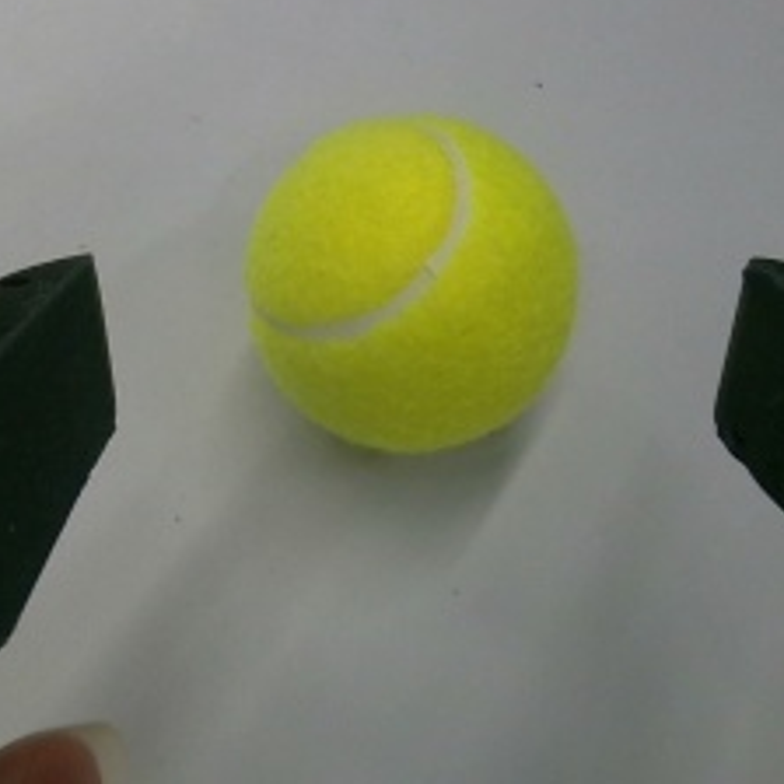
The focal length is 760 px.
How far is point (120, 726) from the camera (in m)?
0.143
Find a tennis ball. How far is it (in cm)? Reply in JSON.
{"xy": [411, 264], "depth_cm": 12.4}
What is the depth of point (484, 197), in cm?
12.9
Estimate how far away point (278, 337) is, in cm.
13.8
